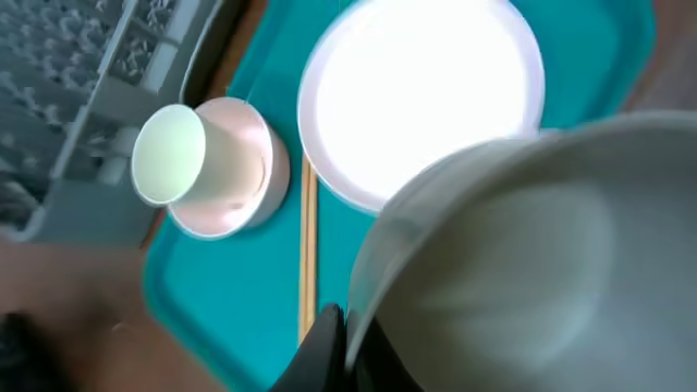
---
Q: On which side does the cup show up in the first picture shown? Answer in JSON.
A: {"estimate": "left"}
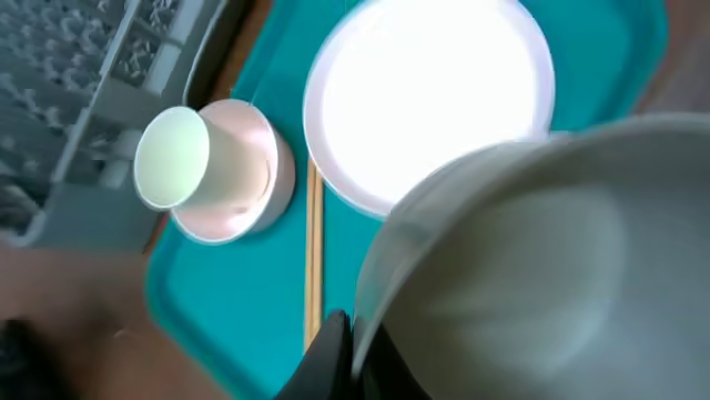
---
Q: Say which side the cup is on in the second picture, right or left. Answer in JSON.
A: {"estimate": "left"}
